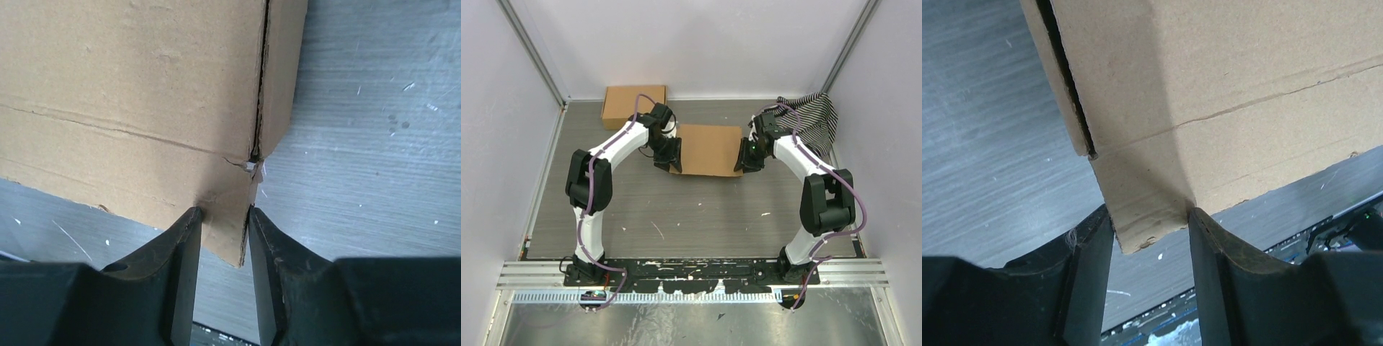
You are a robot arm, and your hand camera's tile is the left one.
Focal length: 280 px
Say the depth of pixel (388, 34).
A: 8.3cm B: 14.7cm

B

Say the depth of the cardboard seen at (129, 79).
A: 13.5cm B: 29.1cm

A

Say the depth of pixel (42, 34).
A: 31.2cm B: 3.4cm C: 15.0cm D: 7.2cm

C

